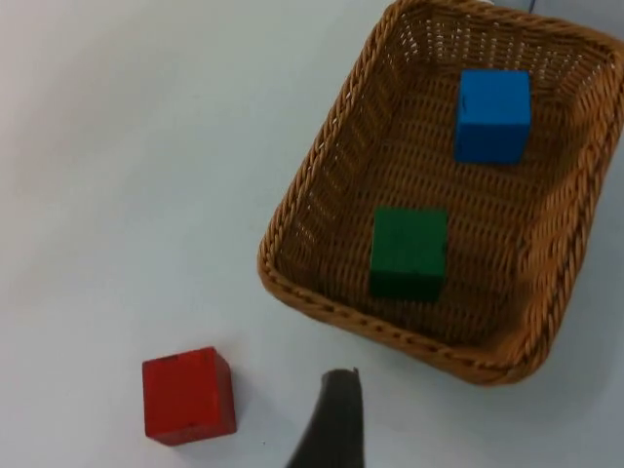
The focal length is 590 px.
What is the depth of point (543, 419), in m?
0.399
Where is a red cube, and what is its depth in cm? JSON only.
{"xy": [188, 395], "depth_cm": 38.4}
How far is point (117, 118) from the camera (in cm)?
55.2
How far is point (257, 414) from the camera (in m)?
0.420
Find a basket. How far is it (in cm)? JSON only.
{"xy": [313, 194], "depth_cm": 43.4}
